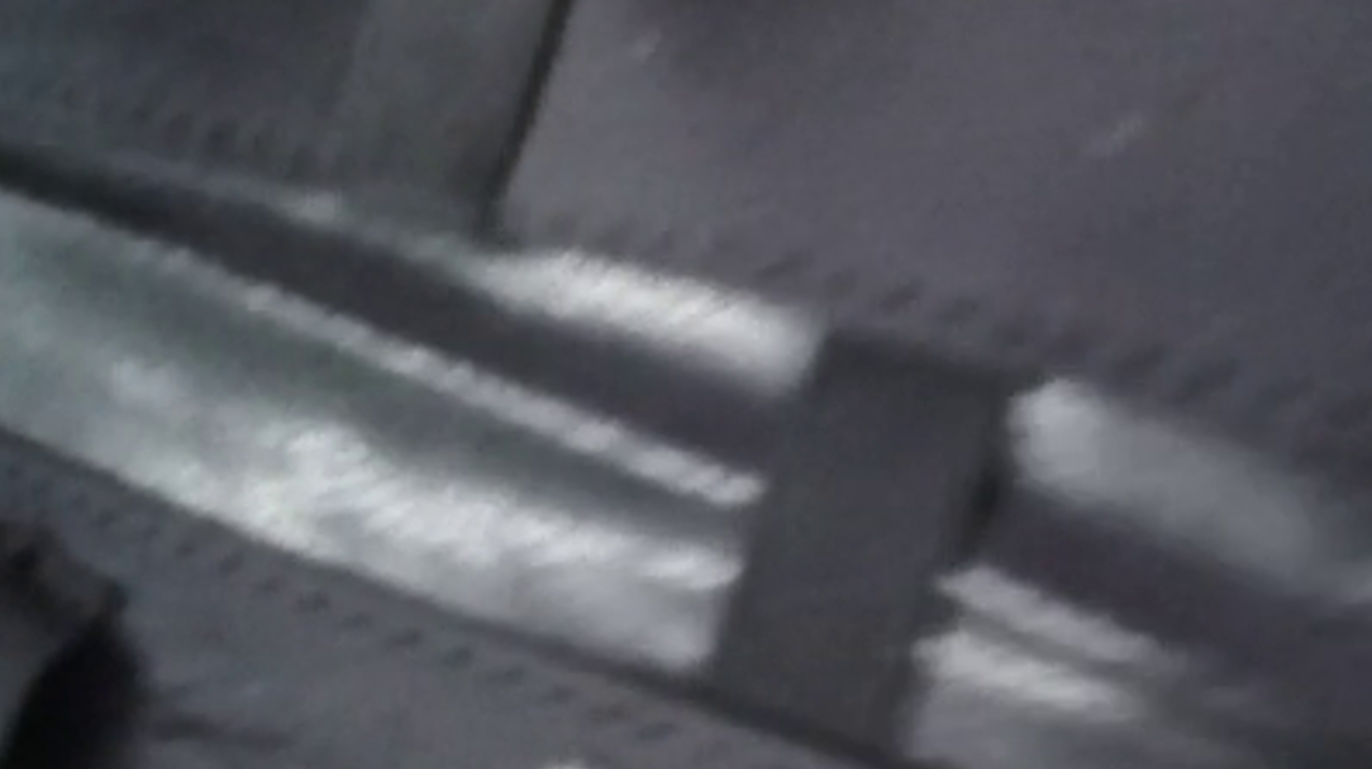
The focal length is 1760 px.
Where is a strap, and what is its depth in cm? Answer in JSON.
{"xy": [880, 484], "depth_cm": 14.0}
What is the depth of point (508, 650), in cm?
14.9
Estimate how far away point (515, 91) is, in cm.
15.5
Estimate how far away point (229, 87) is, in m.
0.166
